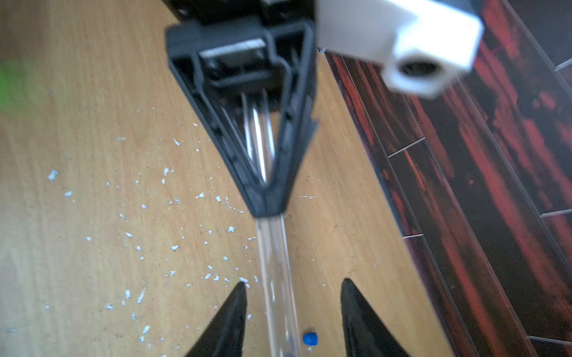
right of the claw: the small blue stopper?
Yes
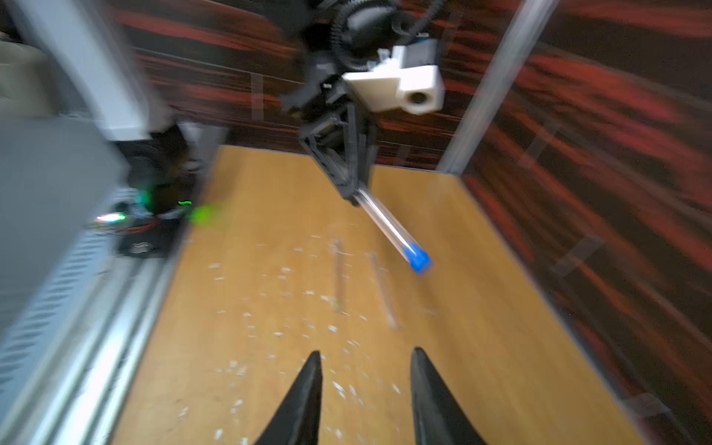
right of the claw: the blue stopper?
Yes
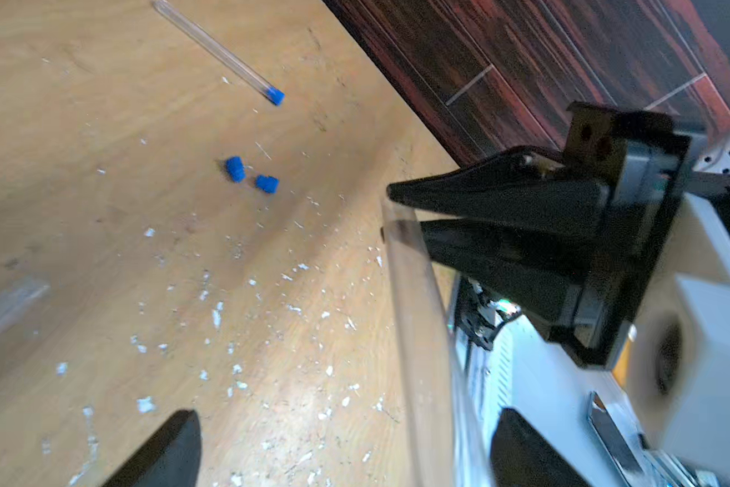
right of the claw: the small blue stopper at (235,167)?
No
